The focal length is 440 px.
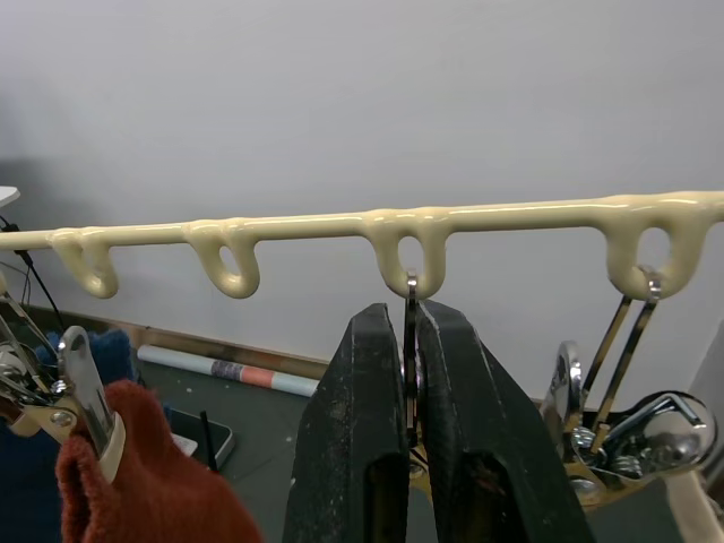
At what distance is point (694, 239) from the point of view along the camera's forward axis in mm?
88

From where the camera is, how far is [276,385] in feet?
3.74

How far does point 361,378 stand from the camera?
0.07m

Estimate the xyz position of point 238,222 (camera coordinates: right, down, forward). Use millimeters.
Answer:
(-30, -11, 107)

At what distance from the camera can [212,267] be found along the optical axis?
11.3cm

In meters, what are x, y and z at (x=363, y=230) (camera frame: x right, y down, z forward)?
(0.000, -0.009, 0.100)

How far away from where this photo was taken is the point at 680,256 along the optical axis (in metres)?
0.09

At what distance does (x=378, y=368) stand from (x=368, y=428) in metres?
0.01

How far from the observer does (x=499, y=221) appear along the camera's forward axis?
92 mm

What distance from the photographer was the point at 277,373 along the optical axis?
1.16 metres

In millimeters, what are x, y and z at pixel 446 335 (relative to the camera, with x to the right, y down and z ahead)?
(15, 12, 80)

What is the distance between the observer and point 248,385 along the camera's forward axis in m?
1.18

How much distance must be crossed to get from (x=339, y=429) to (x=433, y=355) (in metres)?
0.02

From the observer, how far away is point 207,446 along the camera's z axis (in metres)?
0.90
